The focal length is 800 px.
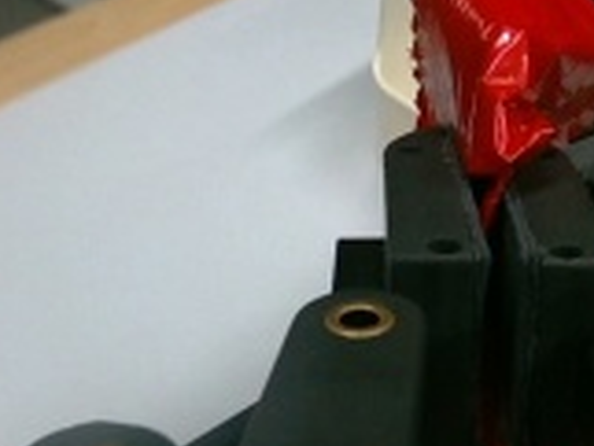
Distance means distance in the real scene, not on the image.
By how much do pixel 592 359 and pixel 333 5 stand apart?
45.3 cm

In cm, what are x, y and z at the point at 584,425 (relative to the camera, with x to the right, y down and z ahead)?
(2.9, 2.1, 7.8)

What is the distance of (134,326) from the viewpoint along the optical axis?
325 mm

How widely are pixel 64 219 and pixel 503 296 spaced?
305 millimetres

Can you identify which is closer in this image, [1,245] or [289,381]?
[289,381]

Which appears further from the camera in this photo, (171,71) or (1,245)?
(171,71)

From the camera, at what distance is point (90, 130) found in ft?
1.339

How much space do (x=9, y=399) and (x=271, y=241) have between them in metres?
0.120

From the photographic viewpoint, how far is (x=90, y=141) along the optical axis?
40.2 cm

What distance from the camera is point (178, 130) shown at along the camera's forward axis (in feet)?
1.345

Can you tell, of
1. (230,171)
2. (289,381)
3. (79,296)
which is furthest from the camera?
(230,171)

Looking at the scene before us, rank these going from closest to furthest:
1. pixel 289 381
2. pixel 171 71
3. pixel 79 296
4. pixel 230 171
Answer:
pixel 289 381, pixel 79 296, pixel 230 171, pixel 171 71

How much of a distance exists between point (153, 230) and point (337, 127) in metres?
0.112

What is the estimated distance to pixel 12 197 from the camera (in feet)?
1.230

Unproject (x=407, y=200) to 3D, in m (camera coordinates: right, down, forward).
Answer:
(0.013, -0.003, 0.091)

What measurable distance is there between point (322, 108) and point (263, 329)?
148mm

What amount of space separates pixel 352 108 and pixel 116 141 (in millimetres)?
120

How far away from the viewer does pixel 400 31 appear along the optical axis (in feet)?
1.195

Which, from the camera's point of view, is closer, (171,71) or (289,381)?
(289,381)

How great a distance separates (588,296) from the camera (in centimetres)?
7.5

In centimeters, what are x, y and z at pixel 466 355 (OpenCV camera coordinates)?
(1.8, 1.4, 8.2)

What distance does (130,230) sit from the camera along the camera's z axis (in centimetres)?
36.2

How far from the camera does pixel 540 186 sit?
0.301 feet
